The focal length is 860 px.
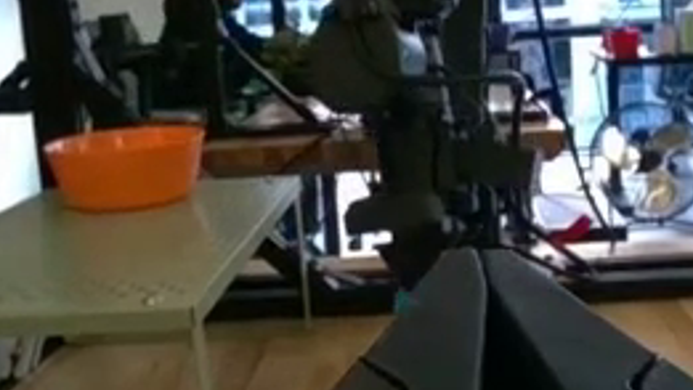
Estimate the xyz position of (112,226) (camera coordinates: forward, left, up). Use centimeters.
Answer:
(60.0, 15.6, -2.1)

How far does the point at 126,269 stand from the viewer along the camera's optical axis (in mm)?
490

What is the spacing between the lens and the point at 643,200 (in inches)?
158.70

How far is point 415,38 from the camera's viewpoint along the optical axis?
567 millimetres

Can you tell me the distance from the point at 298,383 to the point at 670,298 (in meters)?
0.343

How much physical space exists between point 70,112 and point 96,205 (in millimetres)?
151

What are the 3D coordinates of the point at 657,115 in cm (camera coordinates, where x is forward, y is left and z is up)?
(395.7, -146.3, 37.5)

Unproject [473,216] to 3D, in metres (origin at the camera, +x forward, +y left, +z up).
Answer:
(0.677, -0.101, -0.016)

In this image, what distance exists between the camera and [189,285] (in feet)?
1.486

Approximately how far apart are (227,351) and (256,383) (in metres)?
0.073

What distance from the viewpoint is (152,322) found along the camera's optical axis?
0.419 m

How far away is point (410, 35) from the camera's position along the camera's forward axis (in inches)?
22.02

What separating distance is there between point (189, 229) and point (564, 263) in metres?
0.388

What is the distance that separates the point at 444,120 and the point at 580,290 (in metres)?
0.269

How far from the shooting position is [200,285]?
451 mm

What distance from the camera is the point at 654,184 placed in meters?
4.013

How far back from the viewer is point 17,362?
2.333 ft

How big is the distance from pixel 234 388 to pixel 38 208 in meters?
0.203
